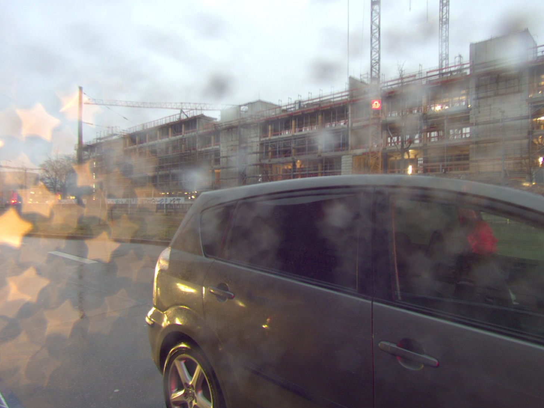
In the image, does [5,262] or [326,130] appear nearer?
[5,262]

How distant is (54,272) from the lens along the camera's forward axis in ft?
26.4

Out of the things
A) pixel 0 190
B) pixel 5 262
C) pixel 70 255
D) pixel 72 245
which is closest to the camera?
pixel 5 262

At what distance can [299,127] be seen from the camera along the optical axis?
60.6m

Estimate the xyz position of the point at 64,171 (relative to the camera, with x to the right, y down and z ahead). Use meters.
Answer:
(-16.81, -2.61, 31.05)

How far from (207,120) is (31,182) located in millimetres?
45521

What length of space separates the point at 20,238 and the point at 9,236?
1.42 metres

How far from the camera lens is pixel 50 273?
25.9 feet

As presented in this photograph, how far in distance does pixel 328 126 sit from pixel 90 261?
49.6m

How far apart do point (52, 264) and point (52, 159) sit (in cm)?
2492

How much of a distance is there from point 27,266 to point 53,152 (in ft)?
84.6

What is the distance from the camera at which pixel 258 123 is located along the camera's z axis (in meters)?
65.1

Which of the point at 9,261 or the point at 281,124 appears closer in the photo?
the point at 9,261

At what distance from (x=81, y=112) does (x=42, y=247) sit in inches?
711

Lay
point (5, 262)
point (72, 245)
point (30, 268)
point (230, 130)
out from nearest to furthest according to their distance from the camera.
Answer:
point (30, 268) < point (5, 262) < point (72, 245) < point (230, 130)

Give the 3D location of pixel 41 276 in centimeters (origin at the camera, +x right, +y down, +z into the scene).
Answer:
(-453, 138, 757)

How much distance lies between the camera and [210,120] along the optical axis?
79.9 metres

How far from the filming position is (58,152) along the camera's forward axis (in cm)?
3105

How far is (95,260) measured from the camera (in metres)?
9.64

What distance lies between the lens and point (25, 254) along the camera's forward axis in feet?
35.6

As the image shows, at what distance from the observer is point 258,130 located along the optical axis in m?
65.9

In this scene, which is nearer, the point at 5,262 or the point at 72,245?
the point at 5,262

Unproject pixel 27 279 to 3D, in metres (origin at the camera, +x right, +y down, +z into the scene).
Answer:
(-4.66, 1.41, 7.38)
